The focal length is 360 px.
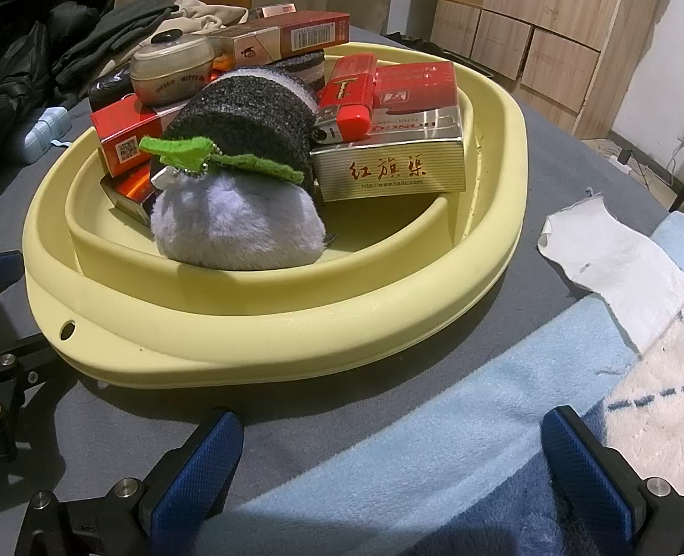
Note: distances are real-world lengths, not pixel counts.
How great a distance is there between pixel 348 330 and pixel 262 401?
0.048 meters

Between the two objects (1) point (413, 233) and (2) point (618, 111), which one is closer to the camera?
(1) point (413, 233)

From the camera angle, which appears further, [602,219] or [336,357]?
[602,219]

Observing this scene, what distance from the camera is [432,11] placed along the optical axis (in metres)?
1.689

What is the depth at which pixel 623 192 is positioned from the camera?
0.195 m

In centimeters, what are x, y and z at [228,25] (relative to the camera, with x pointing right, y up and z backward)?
(-17.3, 35.4, -40.7)

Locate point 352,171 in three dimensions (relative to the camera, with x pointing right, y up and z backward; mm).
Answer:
(3, 43, -145)

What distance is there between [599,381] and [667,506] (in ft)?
0.235

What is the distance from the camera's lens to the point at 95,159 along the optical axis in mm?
188

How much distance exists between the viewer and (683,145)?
110.1 centimetres

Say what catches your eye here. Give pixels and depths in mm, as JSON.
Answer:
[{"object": "red lighter", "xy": [343, 102], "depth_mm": 148}, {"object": "gold box", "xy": [394, 171], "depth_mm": 142}, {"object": "white cloth", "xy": [611, 264], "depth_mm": 144}]

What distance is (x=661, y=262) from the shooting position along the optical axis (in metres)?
0.140

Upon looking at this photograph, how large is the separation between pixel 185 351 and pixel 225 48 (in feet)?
0.590

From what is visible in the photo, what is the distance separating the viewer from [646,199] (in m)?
0.192

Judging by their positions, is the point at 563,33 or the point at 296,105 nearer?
the point at 296,105

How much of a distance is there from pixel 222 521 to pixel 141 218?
0.155 m

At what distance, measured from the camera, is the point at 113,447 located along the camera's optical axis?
11.1 cm

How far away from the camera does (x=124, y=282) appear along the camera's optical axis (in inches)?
5.03
